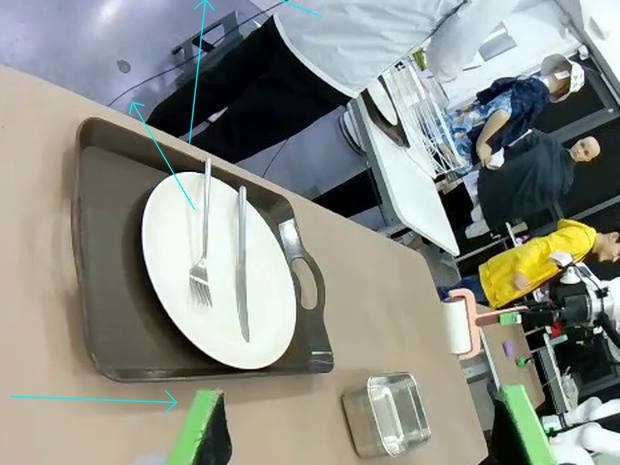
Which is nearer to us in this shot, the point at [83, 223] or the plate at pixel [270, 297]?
point at [83, 223]
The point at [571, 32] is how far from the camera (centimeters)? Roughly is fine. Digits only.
346
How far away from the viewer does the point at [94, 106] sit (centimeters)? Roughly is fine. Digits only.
53
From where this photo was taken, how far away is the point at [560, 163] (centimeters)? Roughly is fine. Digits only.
258
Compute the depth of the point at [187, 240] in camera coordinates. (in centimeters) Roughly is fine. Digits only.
55
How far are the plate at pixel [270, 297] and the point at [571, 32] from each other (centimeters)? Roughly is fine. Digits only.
403
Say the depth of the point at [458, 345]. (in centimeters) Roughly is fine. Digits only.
85
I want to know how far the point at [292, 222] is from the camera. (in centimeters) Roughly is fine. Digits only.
77
